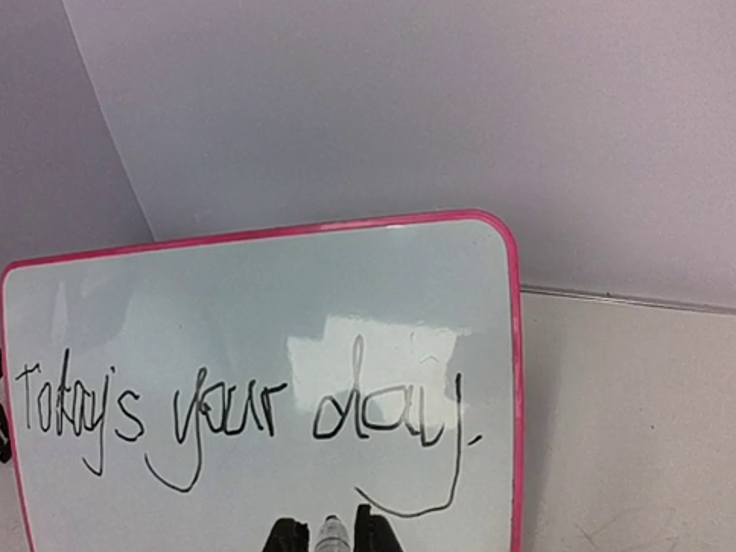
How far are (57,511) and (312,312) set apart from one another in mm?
295

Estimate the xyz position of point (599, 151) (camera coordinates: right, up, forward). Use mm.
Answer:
(256, 136, 529)

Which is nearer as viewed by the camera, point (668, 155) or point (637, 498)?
point (637, 498)

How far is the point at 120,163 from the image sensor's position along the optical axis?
91.7cm

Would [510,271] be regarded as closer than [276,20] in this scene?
Yes

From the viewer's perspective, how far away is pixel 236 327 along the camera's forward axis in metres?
0.323

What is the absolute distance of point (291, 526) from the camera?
0.084 meters

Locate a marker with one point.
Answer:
[335,551]

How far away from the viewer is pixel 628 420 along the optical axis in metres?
0.445

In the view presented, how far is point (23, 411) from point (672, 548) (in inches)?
21.64

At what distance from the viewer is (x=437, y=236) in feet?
0.966

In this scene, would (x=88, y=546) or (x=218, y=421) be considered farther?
(x=88, y=546)

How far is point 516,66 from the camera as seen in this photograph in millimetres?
516

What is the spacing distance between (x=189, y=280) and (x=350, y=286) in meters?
0.112

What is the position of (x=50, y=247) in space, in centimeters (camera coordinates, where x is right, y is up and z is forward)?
(-55.2, 5.1, 79.8)

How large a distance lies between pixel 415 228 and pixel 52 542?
405mm

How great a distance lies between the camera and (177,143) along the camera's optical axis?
81.8cm

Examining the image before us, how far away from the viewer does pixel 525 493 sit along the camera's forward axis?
411 mm
